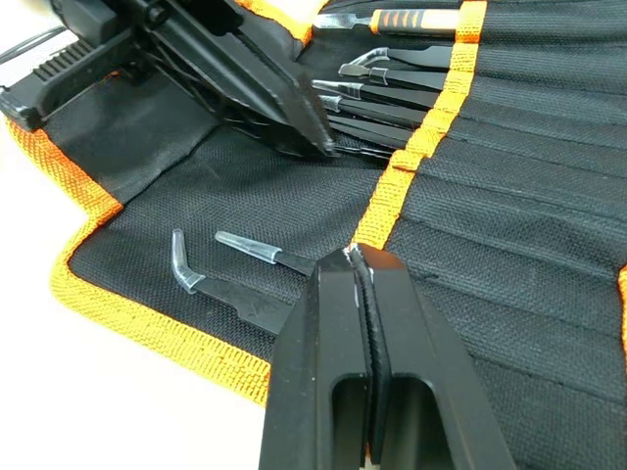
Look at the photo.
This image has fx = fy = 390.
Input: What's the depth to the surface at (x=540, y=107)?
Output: About 14.1cm.
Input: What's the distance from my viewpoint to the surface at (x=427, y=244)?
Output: About 11.1cm.
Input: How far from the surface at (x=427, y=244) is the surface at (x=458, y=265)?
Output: About 1.1cm.
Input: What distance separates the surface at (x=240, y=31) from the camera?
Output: About 13.0cm.
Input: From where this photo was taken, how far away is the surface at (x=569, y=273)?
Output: About 10.1cm.
